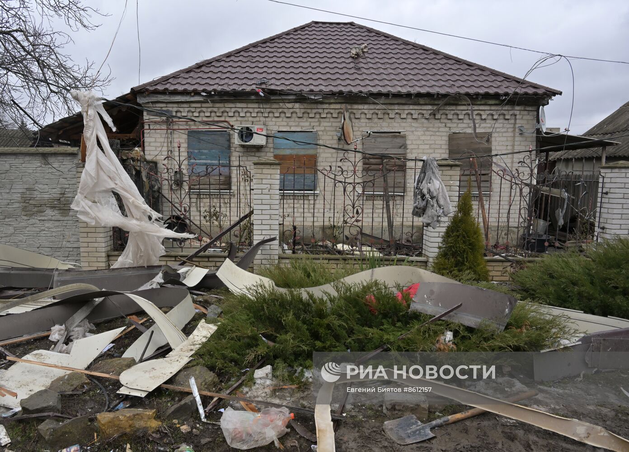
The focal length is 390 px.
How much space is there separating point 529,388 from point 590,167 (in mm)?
18844

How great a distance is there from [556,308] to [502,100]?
6167mm

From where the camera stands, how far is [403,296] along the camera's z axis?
12.0ft

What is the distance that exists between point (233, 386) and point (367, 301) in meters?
1.39

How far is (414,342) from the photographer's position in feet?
10.5

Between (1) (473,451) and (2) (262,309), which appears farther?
(2) (262,309)

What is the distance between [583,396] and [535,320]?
680mm

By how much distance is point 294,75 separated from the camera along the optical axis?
944 cm

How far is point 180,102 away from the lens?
891 centimetres

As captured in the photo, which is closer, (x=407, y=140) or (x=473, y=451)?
(x=473, y=451)

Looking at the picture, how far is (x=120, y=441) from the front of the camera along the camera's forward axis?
101 inches

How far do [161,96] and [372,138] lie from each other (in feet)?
16.0

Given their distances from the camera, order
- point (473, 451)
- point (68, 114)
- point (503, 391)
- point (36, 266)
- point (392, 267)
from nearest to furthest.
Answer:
point (473, 451) < point (503, 391) < point (392, 267) < point (36, 266) < point (68, 114)

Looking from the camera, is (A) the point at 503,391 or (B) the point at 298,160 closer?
(A) the point at 503,391

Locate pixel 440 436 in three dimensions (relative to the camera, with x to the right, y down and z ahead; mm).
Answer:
(839, 1405, 2621)

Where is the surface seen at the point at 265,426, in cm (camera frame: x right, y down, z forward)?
(-32, 130, 256)

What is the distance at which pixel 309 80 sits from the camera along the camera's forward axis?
9.30 metres

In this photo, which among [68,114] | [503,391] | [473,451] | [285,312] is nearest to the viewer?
[473,451]

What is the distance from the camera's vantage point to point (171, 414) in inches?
109

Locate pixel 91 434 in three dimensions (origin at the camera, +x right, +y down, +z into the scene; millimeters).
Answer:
(-1478, 1382, 2613)

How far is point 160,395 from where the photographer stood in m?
3.04

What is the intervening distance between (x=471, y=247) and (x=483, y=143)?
476cm

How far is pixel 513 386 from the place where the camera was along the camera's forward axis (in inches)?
125
